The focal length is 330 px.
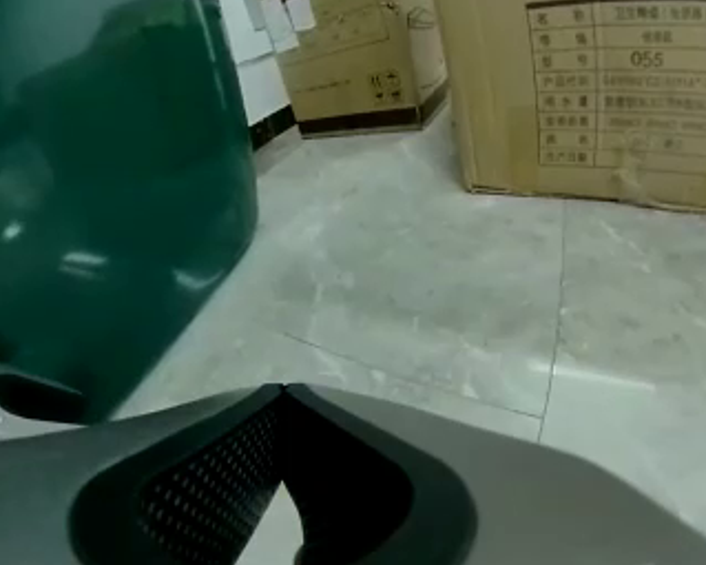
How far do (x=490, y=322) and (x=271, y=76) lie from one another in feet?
3.954

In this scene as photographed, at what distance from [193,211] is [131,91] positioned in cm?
19.1

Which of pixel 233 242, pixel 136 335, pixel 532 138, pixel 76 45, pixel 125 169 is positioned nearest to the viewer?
pixel 76 45

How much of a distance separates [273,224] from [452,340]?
439mm

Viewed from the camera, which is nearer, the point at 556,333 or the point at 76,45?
the point at 76,45

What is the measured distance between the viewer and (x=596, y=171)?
17.25 inches

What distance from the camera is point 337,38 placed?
757 millimetres

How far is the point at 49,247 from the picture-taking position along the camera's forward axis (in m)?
0.250

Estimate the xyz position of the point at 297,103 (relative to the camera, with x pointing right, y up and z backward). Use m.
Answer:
(-0.169, 0.588, -0.979)

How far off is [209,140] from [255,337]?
0.981ft

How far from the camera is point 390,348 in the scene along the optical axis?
39.1 centimetres

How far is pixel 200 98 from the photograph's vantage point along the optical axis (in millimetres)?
394

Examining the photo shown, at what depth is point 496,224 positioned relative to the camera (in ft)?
1.647

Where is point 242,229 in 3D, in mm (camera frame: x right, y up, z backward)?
(-200, 94, -575)

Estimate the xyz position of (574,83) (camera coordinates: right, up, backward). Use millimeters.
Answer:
(309, 249, -368)

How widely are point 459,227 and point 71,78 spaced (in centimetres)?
55.4

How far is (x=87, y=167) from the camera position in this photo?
0.268 metres

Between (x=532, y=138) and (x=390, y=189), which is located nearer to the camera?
(x=532, y=138)

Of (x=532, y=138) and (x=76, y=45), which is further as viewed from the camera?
(x=532, y=138)

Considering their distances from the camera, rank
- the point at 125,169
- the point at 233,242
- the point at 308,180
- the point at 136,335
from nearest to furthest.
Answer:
the point at 125,169, the point at 136,335, the point at 233,242, the point at 308,180

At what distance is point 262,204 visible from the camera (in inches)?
29.92

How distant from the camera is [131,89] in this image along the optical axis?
0.289m

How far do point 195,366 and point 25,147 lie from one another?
0.340 meters
